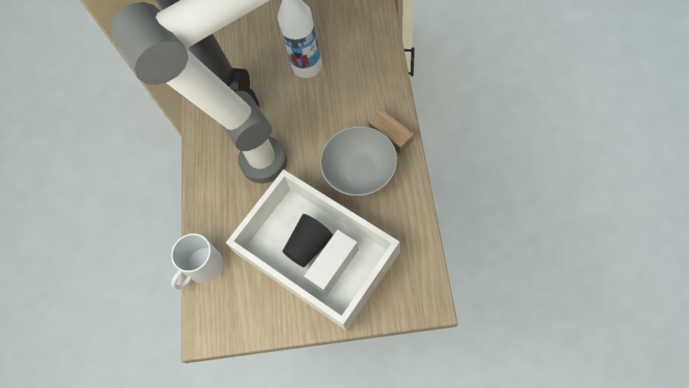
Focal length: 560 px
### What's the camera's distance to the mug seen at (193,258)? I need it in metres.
1.24 m

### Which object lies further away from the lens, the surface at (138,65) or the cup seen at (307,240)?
the cup seen at (307,240)

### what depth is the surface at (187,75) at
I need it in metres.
0.90 m

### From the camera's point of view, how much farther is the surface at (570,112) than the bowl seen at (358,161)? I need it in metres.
1.00 m

